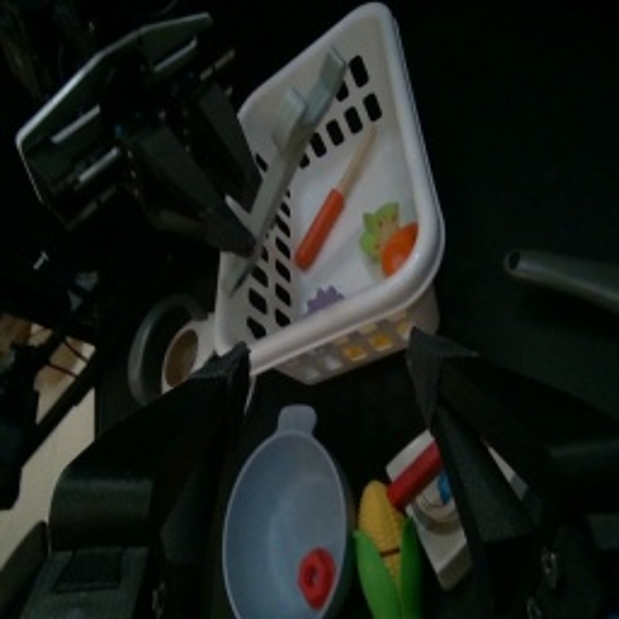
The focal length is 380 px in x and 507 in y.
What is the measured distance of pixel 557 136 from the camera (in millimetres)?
351

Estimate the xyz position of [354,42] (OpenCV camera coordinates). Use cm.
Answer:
(4.6, -21.6, 40.9)

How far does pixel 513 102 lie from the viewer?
0.393 m

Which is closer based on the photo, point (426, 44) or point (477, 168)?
point (477, 168)

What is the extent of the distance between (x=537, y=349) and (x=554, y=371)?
0.056ft

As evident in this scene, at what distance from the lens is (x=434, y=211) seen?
0.262 metres

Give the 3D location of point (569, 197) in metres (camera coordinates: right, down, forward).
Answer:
(0.221, -0.071, 0.322)

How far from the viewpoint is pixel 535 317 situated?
30.0 cm

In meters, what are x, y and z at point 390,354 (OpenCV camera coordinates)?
(0.075, 0.033, 0.360)

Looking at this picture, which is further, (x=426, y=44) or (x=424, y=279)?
(x=426, y=44)

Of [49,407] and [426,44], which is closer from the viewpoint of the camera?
[426,44]

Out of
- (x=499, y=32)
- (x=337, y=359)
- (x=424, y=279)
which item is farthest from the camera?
(x=499, y=32)

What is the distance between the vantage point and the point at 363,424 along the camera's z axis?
1.140ft

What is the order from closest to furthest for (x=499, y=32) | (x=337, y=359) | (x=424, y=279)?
(x=424, y=279) → (x=337, y=359) → (x=499, y=32)

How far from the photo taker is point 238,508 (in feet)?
1.112

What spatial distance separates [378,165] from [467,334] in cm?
21.1

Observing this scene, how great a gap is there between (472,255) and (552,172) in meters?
0.088

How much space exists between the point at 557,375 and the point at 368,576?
0.174m

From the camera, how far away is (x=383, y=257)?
1.213 ft

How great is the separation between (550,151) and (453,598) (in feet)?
0.986

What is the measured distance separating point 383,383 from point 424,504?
0.105m

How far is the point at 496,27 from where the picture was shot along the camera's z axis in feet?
1.476

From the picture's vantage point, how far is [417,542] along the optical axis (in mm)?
264
